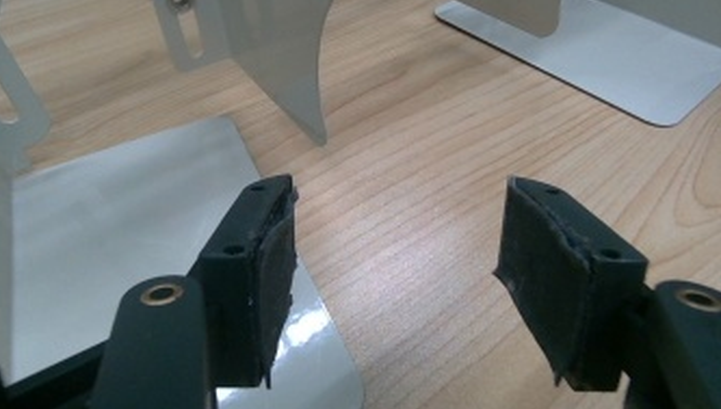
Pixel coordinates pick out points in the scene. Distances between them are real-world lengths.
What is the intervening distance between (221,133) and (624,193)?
0.158 m

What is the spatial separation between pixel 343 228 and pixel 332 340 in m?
0.041

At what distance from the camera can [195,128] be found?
0.645ft

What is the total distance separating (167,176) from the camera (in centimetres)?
17.8

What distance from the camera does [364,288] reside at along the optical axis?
0.146m

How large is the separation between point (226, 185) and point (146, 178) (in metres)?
0.032

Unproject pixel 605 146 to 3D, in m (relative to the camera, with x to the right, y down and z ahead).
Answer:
(0.098, -0.024, 0.189)

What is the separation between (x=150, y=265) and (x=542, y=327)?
121mm

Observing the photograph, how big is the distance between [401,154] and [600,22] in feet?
0.514

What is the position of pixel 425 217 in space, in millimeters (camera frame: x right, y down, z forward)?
(23, 4, 165)

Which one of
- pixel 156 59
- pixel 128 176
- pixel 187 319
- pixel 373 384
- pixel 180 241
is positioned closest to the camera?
pixel 187 319

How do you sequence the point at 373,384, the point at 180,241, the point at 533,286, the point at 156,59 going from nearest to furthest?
the point at 533,286
the point at 373,384
the point at 180,241
the point at 156,59

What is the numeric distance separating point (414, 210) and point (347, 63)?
98mm

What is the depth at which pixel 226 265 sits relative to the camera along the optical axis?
0.070 metres

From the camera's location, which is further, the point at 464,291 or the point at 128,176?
the point at 128,176

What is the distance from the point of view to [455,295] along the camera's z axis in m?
0.145

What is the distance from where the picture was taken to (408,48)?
23.7 centimetres

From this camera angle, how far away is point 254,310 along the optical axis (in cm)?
7.3

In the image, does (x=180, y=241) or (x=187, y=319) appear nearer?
(x=187, y=319)

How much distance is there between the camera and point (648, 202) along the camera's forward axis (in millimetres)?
169

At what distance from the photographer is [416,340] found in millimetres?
135

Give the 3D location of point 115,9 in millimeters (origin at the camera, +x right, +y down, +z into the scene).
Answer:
(-144, -114, 268)
